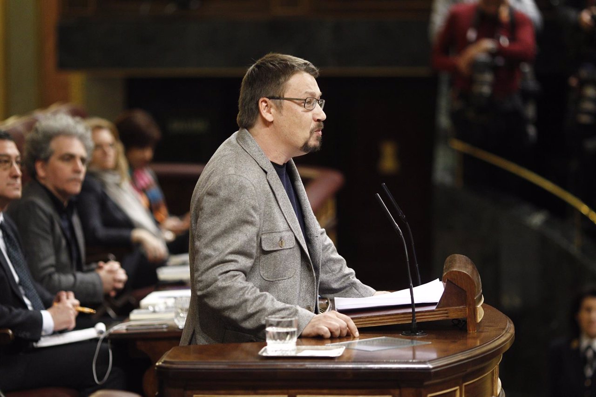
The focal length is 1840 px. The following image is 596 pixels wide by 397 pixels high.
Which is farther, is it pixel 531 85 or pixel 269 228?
pixel 531 85

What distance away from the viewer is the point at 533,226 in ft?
44.1

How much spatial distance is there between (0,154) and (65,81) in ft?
43.7

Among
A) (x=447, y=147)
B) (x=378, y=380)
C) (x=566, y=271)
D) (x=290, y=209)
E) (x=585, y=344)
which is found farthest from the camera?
(x=447, y=147)

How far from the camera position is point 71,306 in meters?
6.92

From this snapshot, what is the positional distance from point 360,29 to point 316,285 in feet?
42.6

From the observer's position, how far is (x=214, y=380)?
4582 millimetres

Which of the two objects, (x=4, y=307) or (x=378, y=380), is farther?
(x=4, y=307)

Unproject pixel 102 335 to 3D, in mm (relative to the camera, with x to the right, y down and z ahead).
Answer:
(-743, 520, 6984)

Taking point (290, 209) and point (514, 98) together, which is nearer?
point (290, 209)

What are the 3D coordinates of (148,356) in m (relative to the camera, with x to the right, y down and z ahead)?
(-0.55, 0.59, 6.84)

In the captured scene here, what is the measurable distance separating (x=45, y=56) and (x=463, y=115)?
316 inches

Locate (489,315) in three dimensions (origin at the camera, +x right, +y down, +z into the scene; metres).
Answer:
(0.59, 0.36, 5.67)

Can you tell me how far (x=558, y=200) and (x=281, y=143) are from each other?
10637 millimetres

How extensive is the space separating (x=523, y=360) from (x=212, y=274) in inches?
354

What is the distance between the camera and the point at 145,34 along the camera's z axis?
1875 centimetres

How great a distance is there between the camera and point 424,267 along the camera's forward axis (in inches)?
818

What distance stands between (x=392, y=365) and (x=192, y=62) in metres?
14.5

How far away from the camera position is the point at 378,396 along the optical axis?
4.57 m

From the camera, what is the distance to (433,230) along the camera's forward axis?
1741 centimetres

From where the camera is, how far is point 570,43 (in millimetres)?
11687

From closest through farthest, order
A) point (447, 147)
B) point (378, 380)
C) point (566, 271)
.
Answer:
point (378, 380) < point (566, 271) < point (447, 147)

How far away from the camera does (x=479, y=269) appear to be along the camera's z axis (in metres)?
14.8
